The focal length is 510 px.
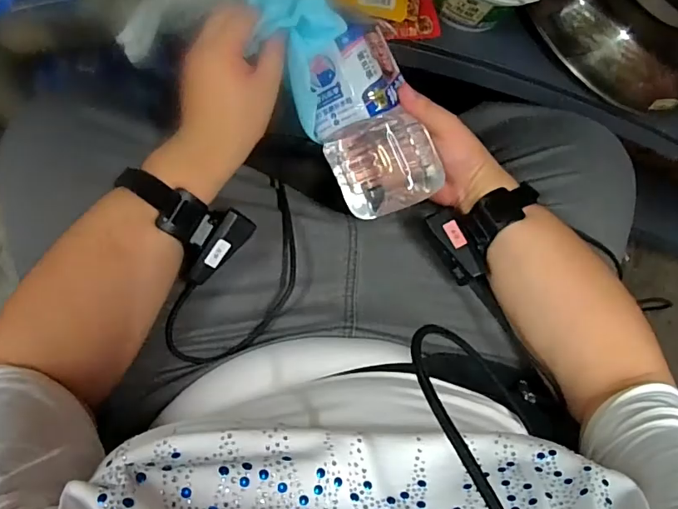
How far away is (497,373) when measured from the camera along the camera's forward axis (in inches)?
16.92

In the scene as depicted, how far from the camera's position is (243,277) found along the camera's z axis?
1.492 feet

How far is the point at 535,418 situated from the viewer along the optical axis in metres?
0.398

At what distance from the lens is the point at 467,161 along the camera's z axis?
0.450 meters

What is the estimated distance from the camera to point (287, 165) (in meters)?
0.507

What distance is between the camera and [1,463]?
20.7 cm

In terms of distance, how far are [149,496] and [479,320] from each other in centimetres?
36.0

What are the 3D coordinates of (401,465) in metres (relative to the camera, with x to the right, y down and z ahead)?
(0.034, 0.110, 0.254)

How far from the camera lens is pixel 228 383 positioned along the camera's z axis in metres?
0.380

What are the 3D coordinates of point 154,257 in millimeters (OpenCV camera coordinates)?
(-142, -1, 379)

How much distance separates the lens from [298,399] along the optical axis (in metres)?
0.330

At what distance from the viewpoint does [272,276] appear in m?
0.455

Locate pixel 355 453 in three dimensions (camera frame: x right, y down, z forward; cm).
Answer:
(0.8, 10.1, 24.8)
